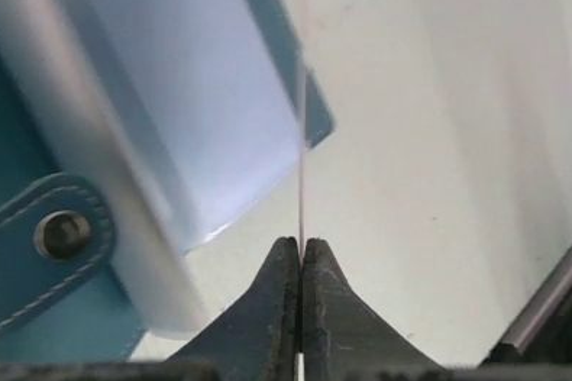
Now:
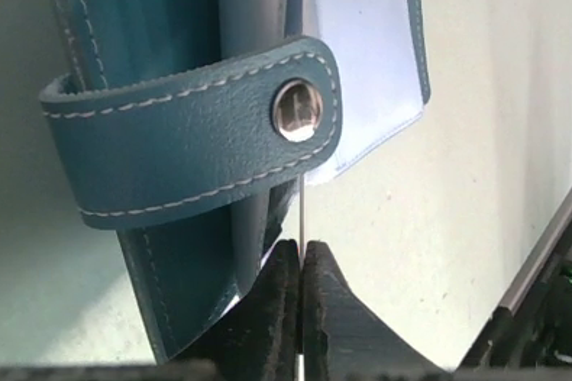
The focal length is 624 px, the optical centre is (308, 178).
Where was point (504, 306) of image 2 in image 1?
[507, 343]
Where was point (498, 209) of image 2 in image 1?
[479, 244]
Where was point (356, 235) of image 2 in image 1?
hidden
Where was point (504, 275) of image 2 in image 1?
[503, 312]
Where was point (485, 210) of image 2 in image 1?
[459, 246]
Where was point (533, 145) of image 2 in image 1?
[524, 174]
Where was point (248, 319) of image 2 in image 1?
on the gripper
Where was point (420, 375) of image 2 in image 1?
on the gripper
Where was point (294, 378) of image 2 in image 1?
on the gripper
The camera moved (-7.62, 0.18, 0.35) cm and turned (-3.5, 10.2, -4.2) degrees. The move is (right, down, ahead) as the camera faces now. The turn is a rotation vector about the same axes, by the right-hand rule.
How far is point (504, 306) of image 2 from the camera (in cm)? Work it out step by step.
Same point in image 1: (507, 343)
Lens distortion: small
Without the rotation = (507, 343) rotated by (3.5, -10.2, 4.2) degrees = (378, 307)
Parallax in x = 378 - 504 = -126 px
Pixels from centre = 378 - 308 = 70 px
Depth = (focal length * move right - pixels from centre * move ahead) / parallax = (624 * (-7.62) - 70 * 0.35) / (-126) = (-4754.88 - 24.5) / (-126) = -4779.38 / (-126) = 37.9 cm
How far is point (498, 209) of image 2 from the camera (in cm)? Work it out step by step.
Same point in image 1: (479, 244)
Lens distortion: small
Without the rotation = (479, 244) rotated by (3.5, -10.2, 4.2) degrees = (360, 212)
Parallax in x = 360 - 498 = -138 px
Pixels from centre = 360 - 308 = 52 px
Depth = (focal length * move right - pixels from centre * move ahead) / parallax = (624 * (-7.62) - 52 * 0.35) / (-138) = (-4754.88 - 18.2) / (-138) = -4773.08 / (-138) = 34.6 cm
